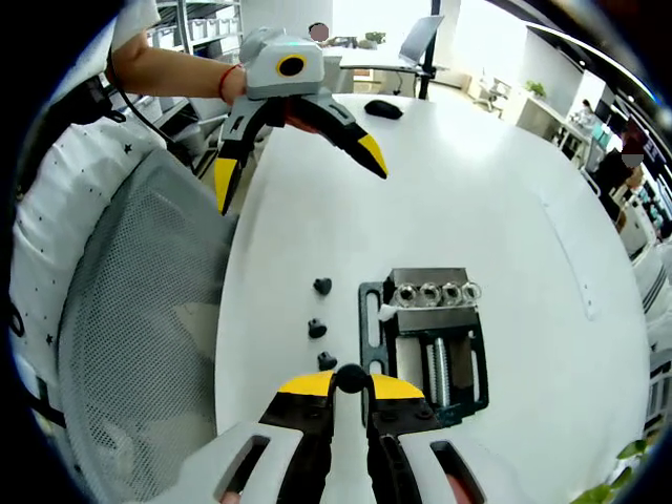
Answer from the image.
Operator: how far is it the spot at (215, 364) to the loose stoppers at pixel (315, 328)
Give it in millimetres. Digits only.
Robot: 124
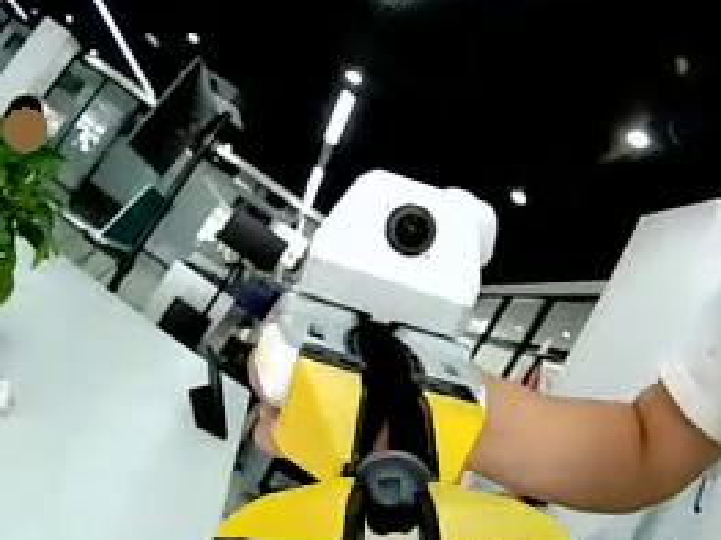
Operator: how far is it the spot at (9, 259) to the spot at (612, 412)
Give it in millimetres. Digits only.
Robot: 682
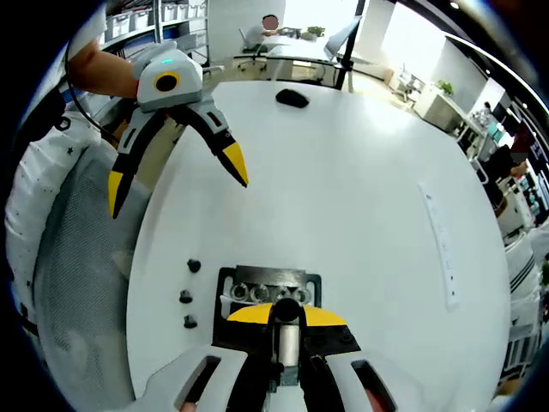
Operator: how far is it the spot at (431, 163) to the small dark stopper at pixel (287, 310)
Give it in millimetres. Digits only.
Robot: 606
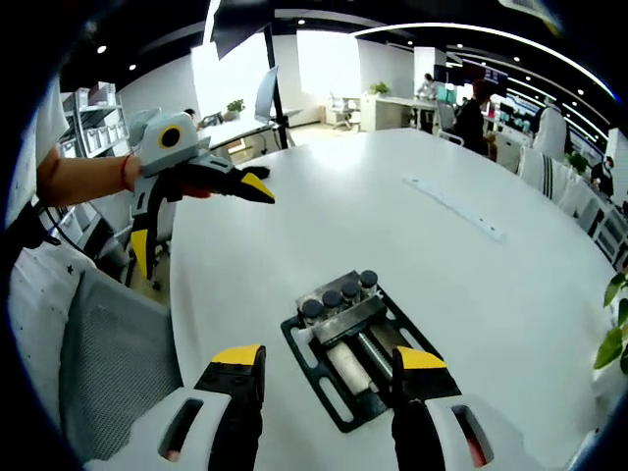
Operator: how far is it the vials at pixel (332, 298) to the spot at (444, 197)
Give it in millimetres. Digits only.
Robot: 407
